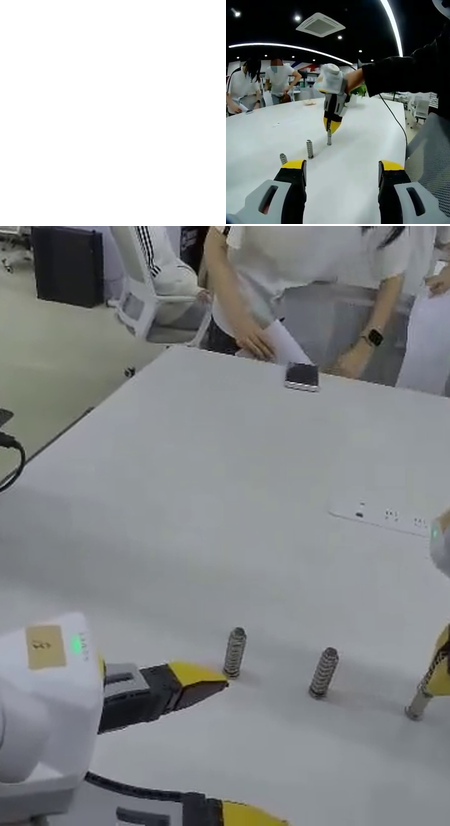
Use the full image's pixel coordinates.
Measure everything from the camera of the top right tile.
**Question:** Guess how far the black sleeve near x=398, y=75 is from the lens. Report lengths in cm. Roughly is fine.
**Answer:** 24

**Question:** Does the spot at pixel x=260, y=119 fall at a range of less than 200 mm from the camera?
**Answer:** Nope.

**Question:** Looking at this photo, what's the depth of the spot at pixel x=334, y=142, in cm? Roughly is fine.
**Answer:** 34

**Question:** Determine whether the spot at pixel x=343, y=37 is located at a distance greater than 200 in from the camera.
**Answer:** Nope.

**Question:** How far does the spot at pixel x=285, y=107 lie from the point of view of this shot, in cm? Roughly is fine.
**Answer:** 88

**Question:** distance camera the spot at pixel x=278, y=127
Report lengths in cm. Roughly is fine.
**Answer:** 43

